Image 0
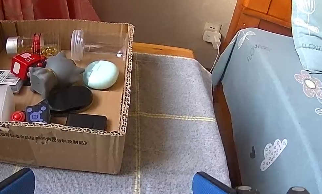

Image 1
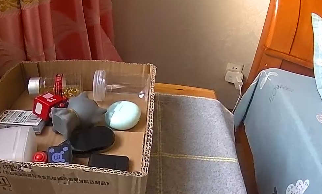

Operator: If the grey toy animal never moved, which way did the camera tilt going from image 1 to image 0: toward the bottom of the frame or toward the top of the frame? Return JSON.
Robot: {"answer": "toward the bottom of the frame"}
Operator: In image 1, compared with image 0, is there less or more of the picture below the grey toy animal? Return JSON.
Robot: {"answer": "less"}
